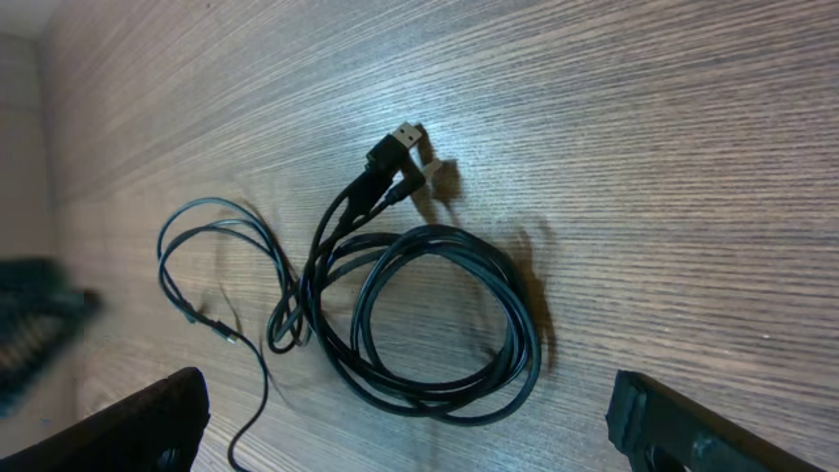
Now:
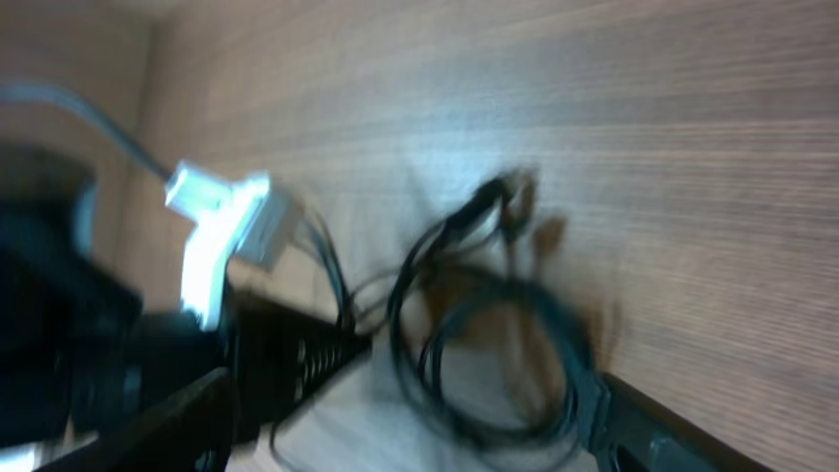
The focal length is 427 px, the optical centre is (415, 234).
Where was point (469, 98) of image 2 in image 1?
[350, 32]
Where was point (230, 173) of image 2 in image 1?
[147, 178]
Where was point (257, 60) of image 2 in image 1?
[143, 51]
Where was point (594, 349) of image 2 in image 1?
[518, 257]
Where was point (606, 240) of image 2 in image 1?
[506, 143]
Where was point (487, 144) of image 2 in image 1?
[376, 76]
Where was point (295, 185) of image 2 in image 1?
[210, 172]
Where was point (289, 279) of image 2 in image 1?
[228, 270]
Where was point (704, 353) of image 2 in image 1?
[618, 232]
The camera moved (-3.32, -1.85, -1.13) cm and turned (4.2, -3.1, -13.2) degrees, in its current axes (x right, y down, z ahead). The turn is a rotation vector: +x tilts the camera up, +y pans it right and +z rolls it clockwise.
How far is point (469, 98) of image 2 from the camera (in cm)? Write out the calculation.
Same point in image 1: (350, 32)
Lens distortion: small
With the camera's turn undone = (350, 32) rotated by (-4.2, 3.1, 13.2) degrees = (417, 63)
Shift in x = 417 - 469 = -52 px
Pixels from centre = 417 - 415 = 2 px
Depth = (focal length * move right - pixels from centre * move ahead) / shift = (427 * (-3.32) - 2 * (-1.13)) / (-52) = (-1417.64 - (-2.26)) / (-52) = -1415.38 / (-52) = 27.2 cm
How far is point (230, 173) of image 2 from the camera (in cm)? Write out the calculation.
Same point in image 1: (147, 178)
Lens distortion: small
With the camera's turn undone = (147, 178) rotated by (-4.2, 3.1, 13.2) degrees = (196, 156)
Shift in x = 196 - 230 = -34 px
Pixels from centre = 196 - 415 = -219 px
Depth = (focal length * move right - pixels from centre * move ahead) / shift = (427 * (-3.32) - (-219) * (-1.13)) / (-34) = (-1417.64 - 247.47) / (-34) = -1665.11 / (-34) = 49.0 cm
